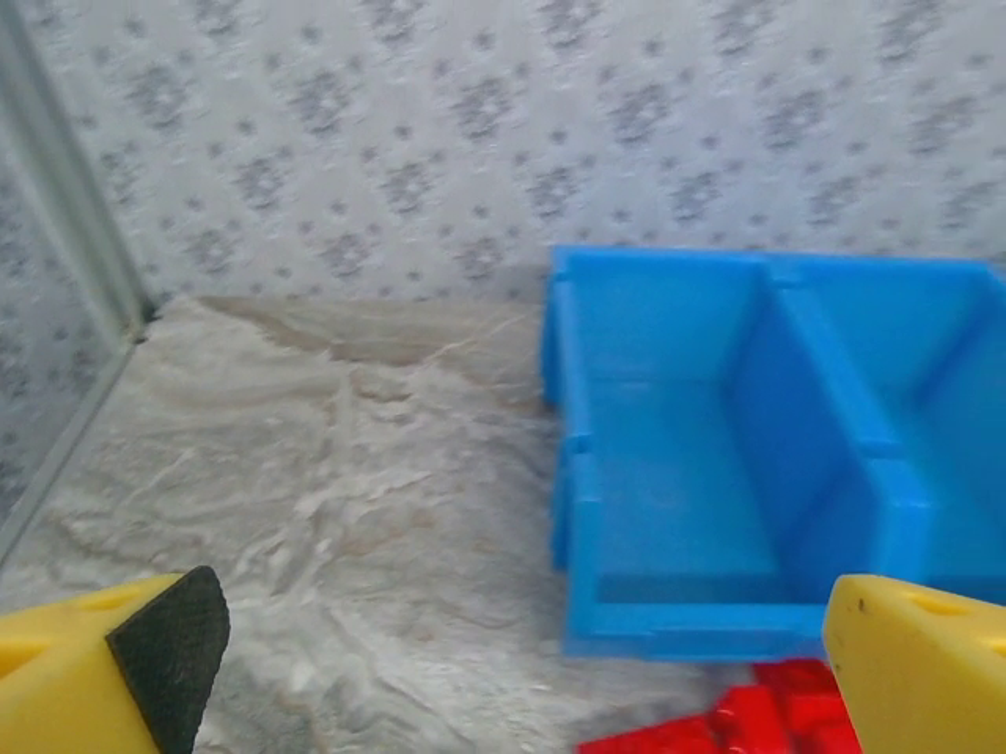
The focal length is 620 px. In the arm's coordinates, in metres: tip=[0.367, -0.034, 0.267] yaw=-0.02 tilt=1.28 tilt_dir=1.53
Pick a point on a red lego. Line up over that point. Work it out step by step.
Red lego: at (791, 713)
Spot straight below the gripper: below the image
Gap right in the image ≈ 0.139 m
Gap up in the image ≈ 0.062 m
Image right, in the arm's axes = (cos(yaw), sin(yaw)) = (cos(-0.02), sin(-0.02)) = (1.000, -0.020)
Image up, in the arm's axes = (-sin(yaw), cos(yaw)) = (0.020, 1.000)
Move = gap right · image right + gap up · image up = 0.139 · (1.000, -0.020) + 0.062 · (0.020, 1.000) = (0.140, 0.059) m
Goal = tip + move = (0.367, -0.034) + (0.140, 0.059) = (0.507, 0.025) m
Length of the move = √(0.140² + 0.059²) = 0.152 m
Already lined up (within 0.02 m)? 0.152 ≥ 0.02, so no
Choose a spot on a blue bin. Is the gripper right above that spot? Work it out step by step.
Blue bin: at (783, 420)
Spot straight below the gripper: below the image
Gap right in the image ≈ 0.172 m
Gap up in the image ≈ 0.217 m
Image right, in the arm's axes = (cos(yaw), sin(yaw)) = (cos(-0.02), sin(-0.02)) = (1.000, -0.020)
Image up, in the arm's axes = (-sin(yaw), cos(yaw)) = (0.020, 1.000)
Move = gap right · image right + gap up · image up = 0.172 · (1.000, -0.020) + 0.217 · (0.020, 1.000) = (0.176, 0.214) m
Goal = tip + move = (0.367, -0.034) + (0.176, 0.214) = (0.543, 0.180) m
Length of the move = √(0.176² + 0.214²) = 0.277 m
Lined up (within 0.02 m)? 0.277 ≥ 0.02, so no
